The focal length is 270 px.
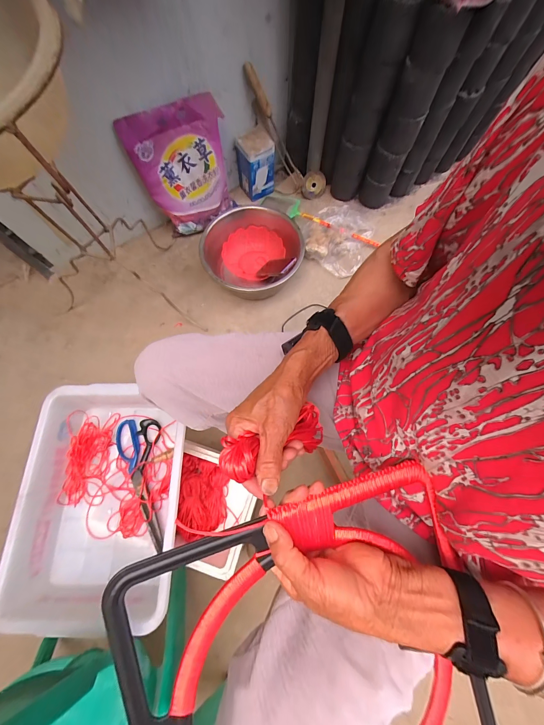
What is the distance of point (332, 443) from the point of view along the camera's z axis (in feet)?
1.426

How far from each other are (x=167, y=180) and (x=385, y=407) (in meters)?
0.930

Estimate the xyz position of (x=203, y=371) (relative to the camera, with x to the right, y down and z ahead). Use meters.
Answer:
(-0.092, 0.012, 0.366)

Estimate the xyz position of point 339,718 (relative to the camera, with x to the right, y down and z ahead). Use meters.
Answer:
(0.062, 0.329, 0.252)

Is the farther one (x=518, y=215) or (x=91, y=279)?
(x=91, y=279)

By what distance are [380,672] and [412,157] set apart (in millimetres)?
1167

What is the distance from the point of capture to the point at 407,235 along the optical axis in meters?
0.264

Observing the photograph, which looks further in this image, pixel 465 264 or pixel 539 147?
pixel 465 264

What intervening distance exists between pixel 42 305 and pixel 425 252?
1119mm

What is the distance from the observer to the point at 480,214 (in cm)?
20.9

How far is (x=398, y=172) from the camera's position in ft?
2.876

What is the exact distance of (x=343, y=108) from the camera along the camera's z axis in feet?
2.514

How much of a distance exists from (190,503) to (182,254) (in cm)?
81.5

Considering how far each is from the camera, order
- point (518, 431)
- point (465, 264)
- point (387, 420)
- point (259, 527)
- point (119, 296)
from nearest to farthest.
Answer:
point (518, 431), point (465, 264), point (259, 527), point (387, 420), point (119, 296)

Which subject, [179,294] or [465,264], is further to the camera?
[179,294]

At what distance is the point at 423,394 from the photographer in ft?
0.723

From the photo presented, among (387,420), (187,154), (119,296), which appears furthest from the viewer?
(119,296)

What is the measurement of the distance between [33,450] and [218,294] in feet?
2.080

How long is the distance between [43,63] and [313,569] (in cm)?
63.6

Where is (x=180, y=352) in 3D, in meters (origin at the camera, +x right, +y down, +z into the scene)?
(-0.124, -0.013, 0.370)

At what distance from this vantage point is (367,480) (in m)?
0.275

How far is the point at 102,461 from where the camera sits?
604 millimetres

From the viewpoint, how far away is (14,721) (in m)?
0.255
